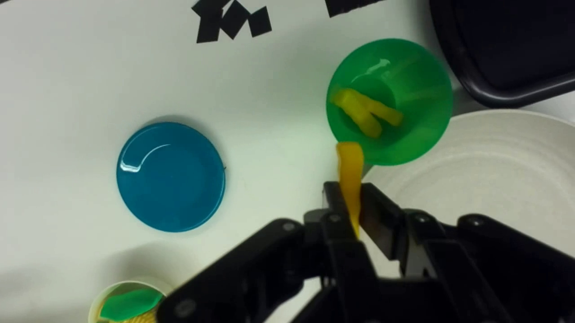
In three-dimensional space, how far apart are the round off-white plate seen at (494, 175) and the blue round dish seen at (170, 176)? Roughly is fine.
around 28 centimetres
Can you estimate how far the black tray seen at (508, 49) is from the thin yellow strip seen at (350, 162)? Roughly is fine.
around 20 centimetres
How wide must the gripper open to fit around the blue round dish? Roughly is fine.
around 10 centimetres
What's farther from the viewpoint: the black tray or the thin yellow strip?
the black tray
